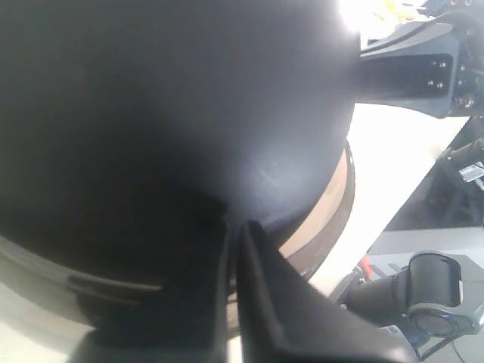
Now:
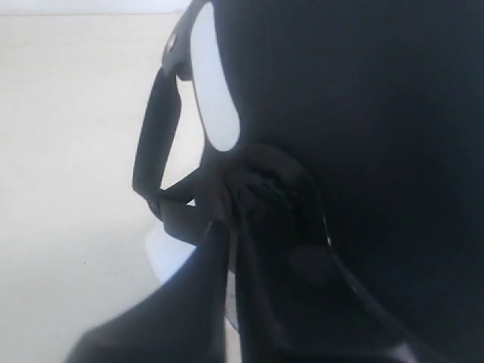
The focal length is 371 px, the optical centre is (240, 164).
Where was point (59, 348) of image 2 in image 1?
out of view
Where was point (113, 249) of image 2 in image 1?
out of view
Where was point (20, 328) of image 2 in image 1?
out of view
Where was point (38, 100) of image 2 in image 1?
out of view
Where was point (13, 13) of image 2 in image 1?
out of view
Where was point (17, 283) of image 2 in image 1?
out of view
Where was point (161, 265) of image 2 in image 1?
out of view
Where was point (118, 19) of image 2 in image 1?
out of view
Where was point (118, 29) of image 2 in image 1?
out of view
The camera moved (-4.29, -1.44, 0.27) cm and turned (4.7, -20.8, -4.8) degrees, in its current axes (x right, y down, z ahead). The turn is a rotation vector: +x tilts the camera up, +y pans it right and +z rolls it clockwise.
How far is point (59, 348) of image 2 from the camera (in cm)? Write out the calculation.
In image 1: out of view, so can't triangulate
Estimated depth: about 35.4 cm
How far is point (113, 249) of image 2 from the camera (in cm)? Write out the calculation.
In image 1: out of view, so can't triangulate
Estimated depth: about 41.6 cm
